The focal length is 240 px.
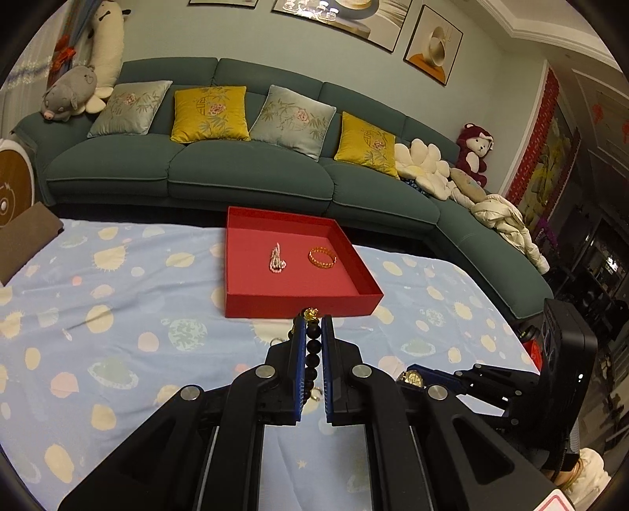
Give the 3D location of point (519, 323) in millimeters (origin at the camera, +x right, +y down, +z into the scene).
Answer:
(918, 268, 787)

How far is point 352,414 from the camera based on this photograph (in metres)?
0.063

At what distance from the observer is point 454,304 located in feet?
1.671

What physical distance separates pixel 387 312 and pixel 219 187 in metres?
0.758

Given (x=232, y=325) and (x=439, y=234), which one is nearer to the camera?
(x=232, y=325)

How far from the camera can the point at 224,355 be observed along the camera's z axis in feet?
0.864

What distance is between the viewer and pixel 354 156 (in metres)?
1.298

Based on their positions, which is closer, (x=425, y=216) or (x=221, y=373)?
(x=221, y=373)

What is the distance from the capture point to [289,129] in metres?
1.157

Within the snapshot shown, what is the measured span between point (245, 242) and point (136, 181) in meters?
0.677

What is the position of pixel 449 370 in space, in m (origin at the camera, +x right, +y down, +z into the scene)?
(0.228, 0.181, 0.342)

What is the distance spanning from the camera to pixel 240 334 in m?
0.294

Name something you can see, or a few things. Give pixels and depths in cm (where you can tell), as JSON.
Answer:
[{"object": "dark bead bracelet", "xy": [313, 348]}, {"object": "tray", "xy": [303, 305]}, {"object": "green sofa", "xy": [236, 172], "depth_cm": 86.5}]

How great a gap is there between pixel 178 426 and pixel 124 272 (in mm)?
364

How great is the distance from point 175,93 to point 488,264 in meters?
1.867

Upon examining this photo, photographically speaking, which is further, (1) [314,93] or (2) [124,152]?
(1) [314,93]

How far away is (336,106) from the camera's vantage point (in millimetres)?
1356

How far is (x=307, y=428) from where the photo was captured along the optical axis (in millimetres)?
223
